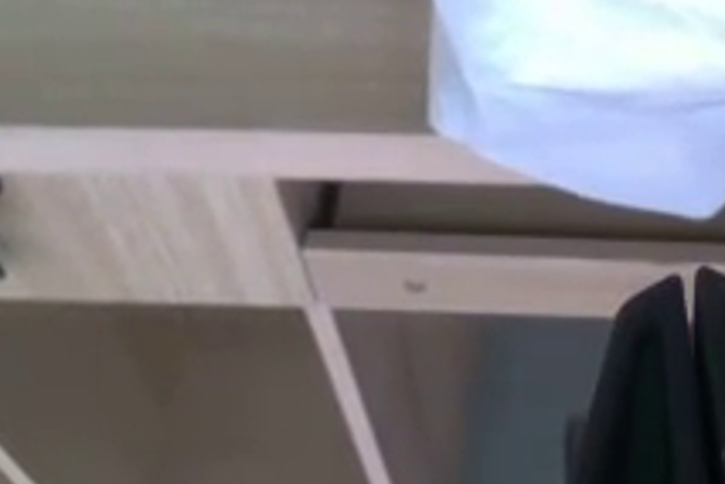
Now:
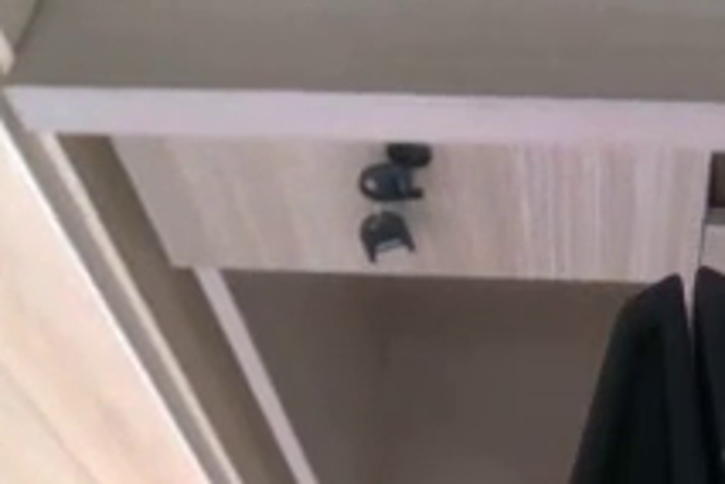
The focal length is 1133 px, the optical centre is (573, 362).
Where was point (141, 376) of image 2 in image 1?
out of view
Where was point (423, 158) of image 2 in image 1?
out of view
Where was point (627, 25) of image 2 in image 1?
[176, 50]
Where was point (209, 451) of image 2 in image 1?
out of view
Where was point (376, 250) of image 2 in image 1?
out of view
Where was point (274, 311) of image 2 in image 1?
out of view
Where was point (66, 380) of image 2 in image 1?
out of view
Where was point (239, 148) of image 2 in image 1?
out of view
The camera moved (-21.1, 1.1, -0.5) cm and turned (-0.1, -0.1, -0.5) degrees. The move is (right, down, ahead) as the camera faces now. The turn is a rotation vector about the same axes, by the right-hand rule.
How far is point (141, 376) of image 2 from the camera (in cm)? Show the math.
Same point in image 1: out of view, so can't triangulate
Depth by eye: about 71.7 cm
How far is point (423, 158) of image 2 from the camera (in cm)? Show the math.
Same point in image 1: out of view, so can't triangulate
Depth by eye: about 55.6 cm
